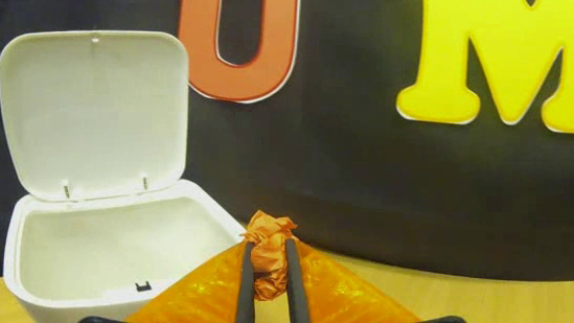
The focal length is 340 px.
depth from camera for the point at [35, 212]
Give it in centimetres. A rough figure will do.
Approximately 27 cm

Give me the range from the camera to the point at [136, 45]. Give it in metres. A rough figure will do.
Approximately 0.27 m

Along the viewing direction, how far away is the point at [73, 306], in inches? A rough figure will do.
Approximately 7 in

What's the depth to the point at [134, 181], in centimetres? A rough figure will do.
Approximately 34 cm

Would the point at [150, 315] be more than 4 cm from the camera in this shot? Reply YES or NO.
YES

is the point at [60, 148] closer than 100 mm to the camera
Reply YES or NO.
NO

